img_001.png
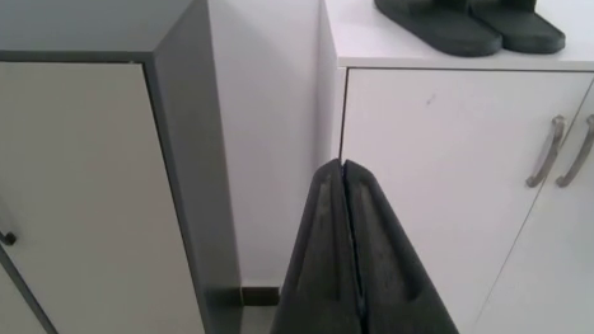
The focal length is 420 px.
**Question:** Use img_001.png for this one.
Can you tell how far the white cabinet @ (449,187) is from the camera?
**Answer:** 457 millimetres

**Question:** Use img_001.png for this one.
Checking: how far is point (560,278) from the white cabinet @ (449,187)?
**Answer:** 263 millimetres

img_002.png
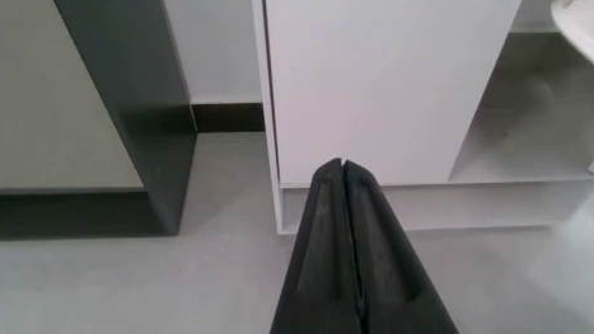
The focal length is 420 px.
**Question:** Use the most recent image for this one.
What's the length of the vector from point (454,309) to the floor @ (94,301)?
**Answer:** 542 millimetres

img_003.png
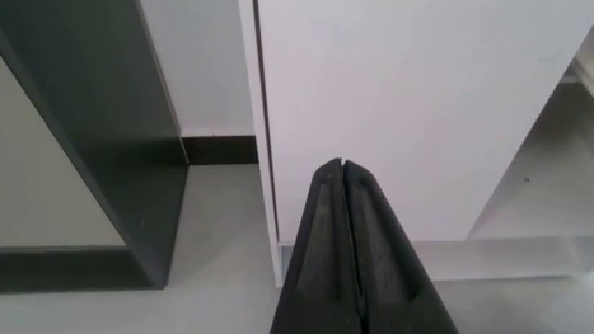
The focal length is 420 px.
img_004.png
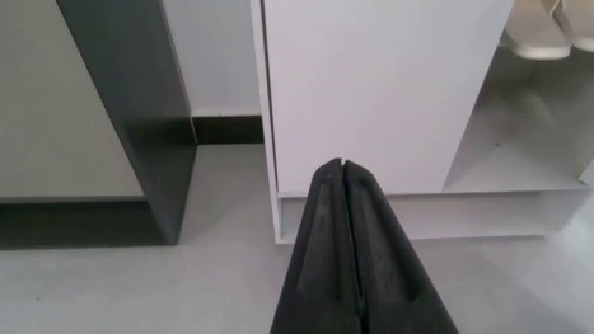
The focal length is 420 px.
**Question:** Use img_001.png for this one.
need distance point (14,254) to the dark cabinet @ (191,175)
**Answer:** 243 millimetres

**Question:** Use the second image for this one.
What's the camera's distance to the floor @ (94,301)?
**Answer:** 624 millimetres

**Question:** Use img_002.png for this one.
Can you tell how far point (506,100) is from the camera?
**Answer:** 682 millimetres

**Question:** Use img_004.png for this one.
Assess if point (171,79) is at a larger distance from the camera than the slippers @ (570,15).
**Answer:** yes

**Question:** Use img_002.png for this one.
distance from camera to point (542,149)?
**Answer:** 615 millimetres

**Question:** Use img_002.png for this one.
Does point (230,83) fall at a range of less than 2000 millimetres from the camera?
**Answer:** yes

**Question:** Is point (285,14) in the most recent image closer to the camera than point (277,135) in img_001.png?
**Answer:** yes

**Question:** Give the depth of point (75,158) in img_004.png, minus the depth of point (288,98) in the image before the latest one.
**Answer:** 181 millimetres

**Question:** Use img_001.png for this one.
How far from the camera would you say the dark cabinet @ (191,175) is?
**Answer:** 495 millimetres

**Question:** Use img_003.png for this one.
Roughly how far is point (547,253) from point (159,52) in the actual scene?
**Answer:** 658 millimetres

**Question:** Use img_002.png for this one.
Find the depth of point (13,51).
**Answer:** 433 millimetres

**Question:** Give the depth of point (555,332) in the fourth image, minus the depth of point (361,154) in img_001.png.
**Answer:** 160 millimetres

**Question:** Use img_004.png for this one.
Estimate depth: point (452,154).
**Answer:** 548 millimetres

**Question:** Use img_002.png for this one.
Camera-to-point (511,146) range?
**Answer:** 621 millimetres

